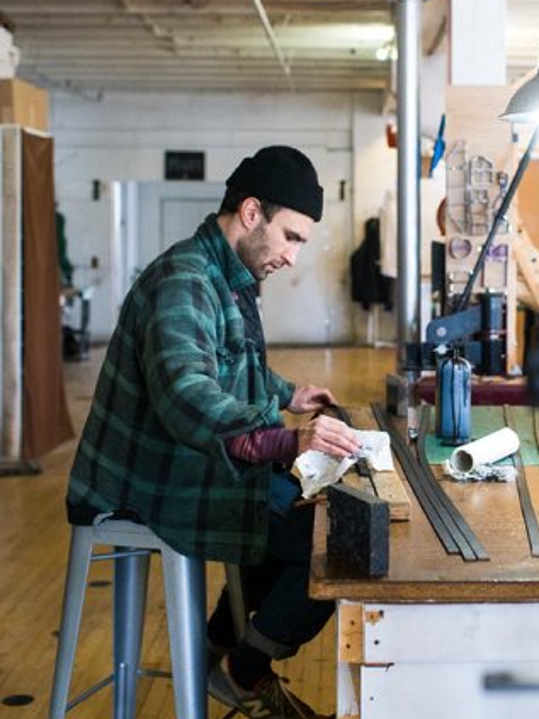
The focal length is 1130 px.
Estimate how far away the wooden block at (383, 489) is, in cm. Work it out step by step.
Edge pixels: (351, 473), (409, 521)
True size ≈ 14.9 cm
Apparent size = √((409 − 351)² + (521 − 473)²) = 75 px
Depth = focal length × true size ÷ apparent size = 1130 × 14.9 ÷ 75 = 224.5 cm
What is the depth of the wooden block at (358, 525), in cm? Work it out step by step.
Edge pixels: (353, 485), (353, 579)
True size ≈ 15.0 cm
Apparent size = 579 − 485 = 94 px
Depth = focal length × true size ÷ apparent size = 1130 × 15.0 ÷ 94 = 180.3 cm
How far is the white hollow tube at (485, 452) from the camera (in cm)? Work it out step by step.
Edge pixels: (451, 468), (518, 437)
True size ≈ 17.3 cm
Apparent size = √((518 − 451)² + (468 − 437)²) = 74 px
Depth = focal length × true size ÷ apparent size = 1130 × 17.3 ÷ 74 = 264.2 cm
